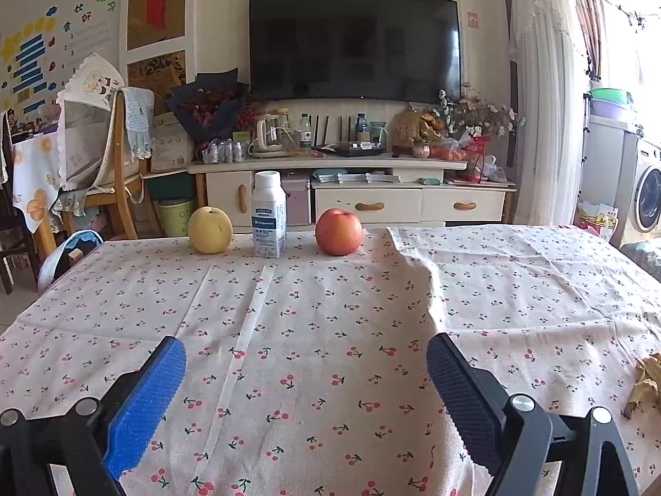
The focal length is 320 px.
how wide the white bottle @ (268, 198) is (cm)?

5 cm

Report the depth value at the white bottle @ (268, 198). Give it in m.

0.48 m

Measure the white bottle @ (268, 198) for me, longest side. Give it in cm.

14 cm

